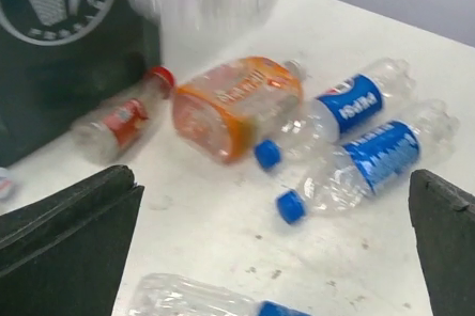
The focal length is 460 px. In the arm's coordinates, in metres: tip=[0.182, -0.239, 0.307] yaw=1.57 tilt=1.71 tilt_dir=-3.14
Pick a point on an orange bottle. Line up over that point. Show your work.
Orange bottle: pixel (236, 103)
Where the gripper would land: below the image
Error right in the image ≈ -0.038 m
Error up in the image ≈ 0.317 m
Image right, in the arm's axes = (cos(yaw), sin(yaw)) = (cos(1.57), sin(1.57)) = (0.001, 1.000)
Image up, in the arm's axes = (-sin(yaw), cos(yaw)) = (-1.000, 0.001)
Move = error right × image right + error up × image up = -0.038 × (0.001, 1.000) + 0.317 × (-1.000, 0.001) = (-0.317, -0.038) m
Goal = tip + move = (0.182, -0.239) + (-0.317, -0.038) = (-0.135, -0.277) m
Distance to move = √((-0.317)² + (-0.038)²) = 0.319 m
Already lined up (within 0.02 m)? 0.319 ≥ 0.02, so no
